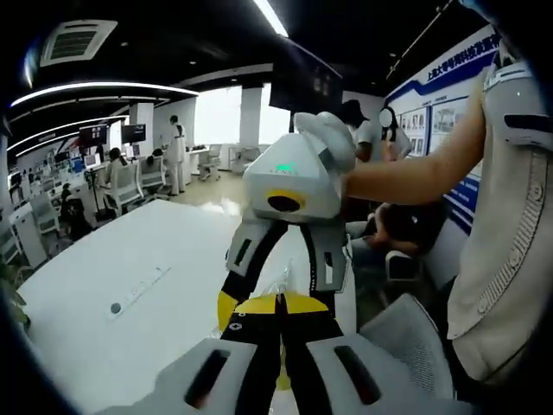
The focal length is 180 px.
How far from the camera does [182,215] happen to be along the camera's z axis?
856 mm

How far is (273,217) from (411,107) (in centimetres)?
326.4

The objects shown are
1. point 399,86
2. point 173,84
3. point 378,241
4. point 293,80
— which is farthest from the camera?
point 173,84

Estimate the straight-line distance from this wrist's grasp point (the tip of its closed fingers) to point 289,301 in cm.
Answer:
3.4

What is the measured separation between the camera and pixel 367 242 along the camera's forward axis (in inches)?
41.62

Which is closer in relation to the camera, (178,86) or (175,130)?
(175,130)

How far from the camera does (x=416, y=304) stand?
0.241 metres

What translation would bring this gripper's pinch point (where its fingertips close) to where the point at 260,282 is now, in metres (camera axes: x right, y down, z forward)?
(-0.055, 0.167, 0.379)

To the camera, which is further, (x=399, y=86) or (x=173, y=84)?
(x=173, y=84)

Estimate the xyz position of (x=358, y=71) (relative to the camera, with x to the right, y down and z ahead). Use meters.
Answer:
(1.581, -2.769, 2.703)

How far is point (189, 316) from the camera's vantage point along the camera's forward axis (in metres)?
0.352

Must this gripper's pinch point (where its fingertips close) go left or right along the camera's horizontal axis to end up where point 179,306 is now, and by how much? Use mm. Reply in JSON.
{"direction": "left", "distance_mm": 261}

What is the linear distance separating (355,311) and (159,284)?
0.566m

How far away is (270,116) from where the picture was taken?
4.402 meters

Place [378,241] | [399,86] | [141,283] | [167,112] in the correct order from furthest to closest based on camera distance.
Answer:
[167,112], [399,86], [378,241], [141,283]

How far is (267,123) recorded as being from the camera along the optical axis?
447.2 centimetres

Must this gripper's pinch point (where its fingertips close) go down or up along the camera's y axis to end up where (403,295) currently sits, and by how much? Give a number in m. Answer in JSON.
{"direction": "down", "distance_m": 0.130}

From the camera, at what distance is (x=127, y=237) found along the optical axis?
1.989 ft

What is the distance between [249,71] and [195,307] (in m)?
4.516

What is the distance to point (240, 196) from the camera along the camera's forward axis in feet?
11.222

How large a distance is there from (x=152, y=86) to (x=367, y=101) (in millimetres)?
5326

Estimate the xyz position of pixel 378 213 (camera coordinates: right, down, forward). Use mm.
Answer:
(694, 44, 1158)

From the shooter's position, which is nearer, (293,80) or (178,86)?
(293,80)

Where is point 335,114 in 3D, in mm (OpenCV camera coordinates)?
(337, -567, 977)

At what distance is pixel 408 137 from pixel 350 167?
10.394 feet

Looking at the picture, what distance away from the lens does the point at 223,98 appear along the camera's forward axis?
4465mm

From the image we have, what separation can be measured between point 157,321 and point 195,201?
3070mm
